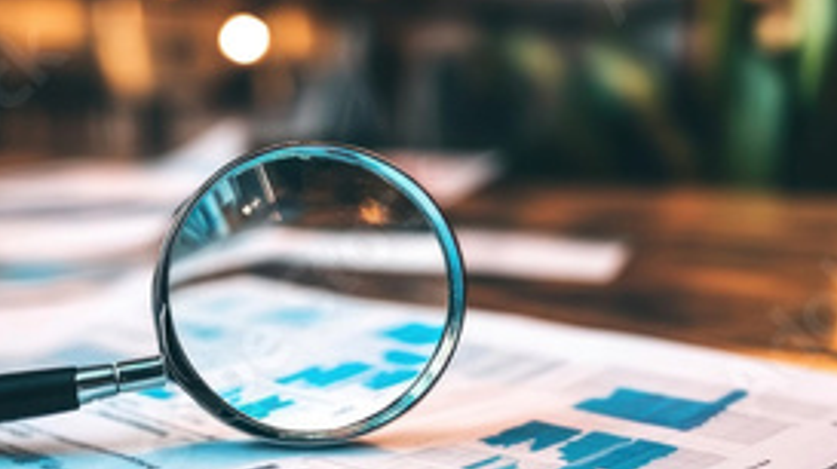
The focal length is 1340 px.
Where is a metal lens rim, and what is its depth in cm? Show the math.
Location: (418, 381)
Edge pixels: (167, 372), (449, 225)
Span in pixels = sqrt((449 - 167)^2 + (372 - 225)^2) = 318 px
True span: about 7.3 cm
Depth = focal length * true span / span in pixels = 1340 * 7.3 / 318 = 30.8 cm
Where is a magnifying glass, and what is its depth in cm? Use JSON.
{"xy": [200, 323], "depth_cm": 32.8}
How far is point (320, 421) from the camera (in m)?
0.302
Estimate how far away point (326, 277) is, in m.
0.442
